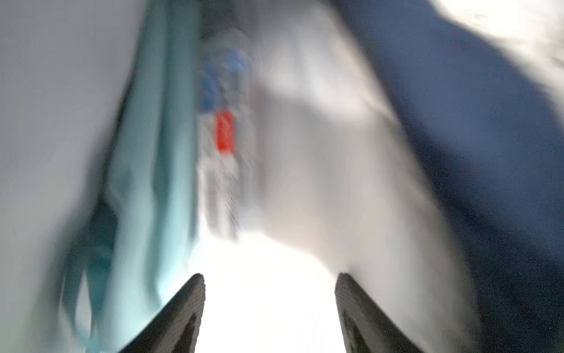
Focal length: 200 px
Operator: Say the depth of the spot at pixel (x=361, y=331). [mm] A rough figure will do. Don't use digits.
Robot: Sixty-four millimetres
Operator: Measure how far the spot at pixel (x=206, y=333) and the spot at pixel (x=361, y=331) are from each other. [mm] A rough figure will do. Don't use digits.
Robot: One hundred forty millimetres
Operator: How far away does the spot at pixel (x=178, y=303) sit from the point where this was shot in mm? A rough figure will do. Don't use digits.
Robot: Seventy-five millimetres
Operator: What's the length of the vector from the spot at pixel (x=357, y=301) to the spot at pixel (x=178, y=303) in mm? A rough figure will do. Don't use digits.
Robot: Sixty-eight millimetres
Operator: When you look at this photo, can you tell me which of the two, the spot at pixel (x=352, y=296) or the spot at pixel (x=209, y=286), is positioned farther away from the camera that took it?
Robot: The spot at pixel (x=209, y=286)
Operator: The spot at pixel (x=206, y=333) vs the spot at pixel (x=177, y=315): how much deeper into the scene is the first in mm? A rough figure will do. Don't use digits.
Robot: Eighty-three millimetres
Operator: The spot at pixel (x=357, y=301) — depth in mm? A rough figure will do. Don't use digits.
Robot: Seventy-five millimetres
